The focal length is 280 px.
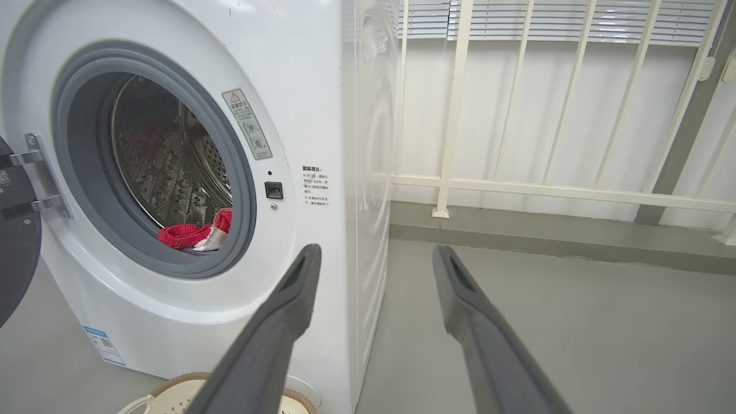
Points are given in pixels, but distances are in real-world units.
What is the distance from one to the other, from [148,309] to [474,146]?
51.39 inches

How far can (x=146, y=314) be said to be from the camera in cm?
50.9

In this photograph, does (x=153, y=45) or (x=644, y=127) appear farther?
(x=644, y=127)

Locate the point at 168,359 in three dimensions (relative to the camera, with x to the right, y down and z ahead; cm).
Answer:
(-40.7, 26.3, 56.5)

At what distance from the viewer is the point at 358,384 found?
0.553 metres

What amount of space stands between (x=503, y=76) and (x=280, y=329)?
1414mm

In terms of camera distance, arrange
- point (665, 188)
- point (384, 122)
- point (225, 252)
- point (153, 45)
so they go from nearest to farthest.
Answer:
1. point (153, 45)
2. point (225, 252)
3. point (384, 122)
4. point (665, 188)

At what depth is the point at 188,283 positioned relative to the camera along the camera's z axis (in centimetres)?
47.8

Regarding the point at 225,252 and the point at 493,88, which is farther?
the point at 493,88

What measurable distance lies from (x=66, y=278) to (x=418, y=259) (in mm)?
990

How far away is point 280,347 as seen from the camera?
7.1 cm

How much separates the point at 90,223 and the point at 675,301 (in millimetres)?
1587

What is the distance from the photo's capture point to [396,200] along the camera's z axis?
1477 mm

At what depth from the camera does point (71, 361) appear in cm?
66.8

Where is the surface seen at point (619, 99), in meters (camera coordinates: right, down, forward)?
(1.024, -0.535, 1.095)

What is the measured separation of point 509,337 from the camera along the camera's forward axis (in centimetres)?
6.8

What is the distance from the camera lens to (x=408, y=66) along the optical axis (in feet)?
3.933

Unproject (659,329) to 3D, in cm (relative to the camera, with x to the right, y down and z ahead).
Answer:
(85.7, 28.9, 78.4)

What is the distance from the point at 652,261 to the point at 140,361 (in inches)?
66.92

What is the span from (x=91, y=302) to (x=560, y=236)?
4.852 ft

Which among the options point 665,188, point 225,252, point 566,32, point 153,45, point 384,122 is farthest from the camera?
point 665,188

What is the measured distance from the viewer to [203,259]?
1.496 feet
